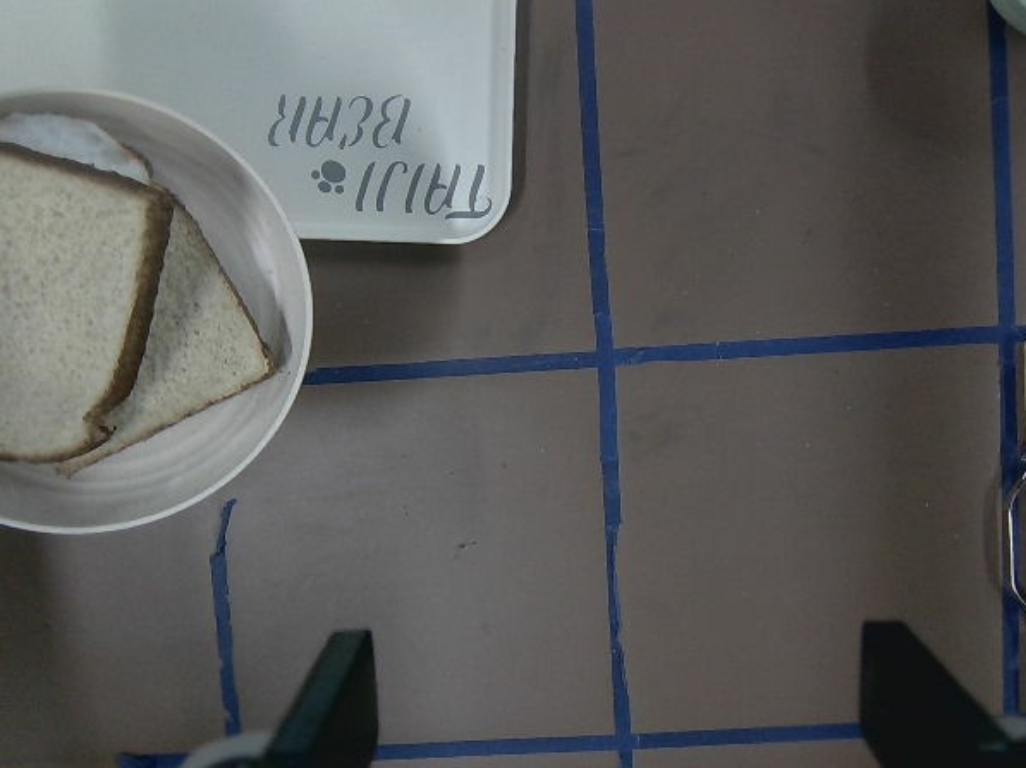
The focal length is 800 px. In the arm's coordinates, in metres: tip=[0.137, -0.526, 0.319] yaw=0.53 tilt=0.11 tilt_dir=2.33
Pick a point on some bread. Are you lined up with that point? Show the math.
Bread: at (81, 227)
Where the gripper would land: (589, 448)
Offset right in the picture ≈ -0.207 m
Offset up in the picture ≈ 0.113 m
Picture right, in the arm's axes = (cos(yaw), sin(yaw)) = (cos(0.53), sin(0.53)) = (0.863, 0.506)
Picture up, in the arm's axes = (-sin(yaw), cos(yaw)) = (-0.506, 0.863)
Move = offset right × picture right + offset up × picture up = -0.207 × (0.863, 0.506) + 0.113 × (-0.506, 0.863) = (-0.236, -0.007) m
New position = tip + move = (0.137, -0.526) + (-0.236, -0.007) = (-0.099, -0.533) m
Length of the move = √((-0.236)² + (-0.007)²) = 0.236 m
Lined up (within 0.02 m)? 0.236 ≥ 0.02, so no
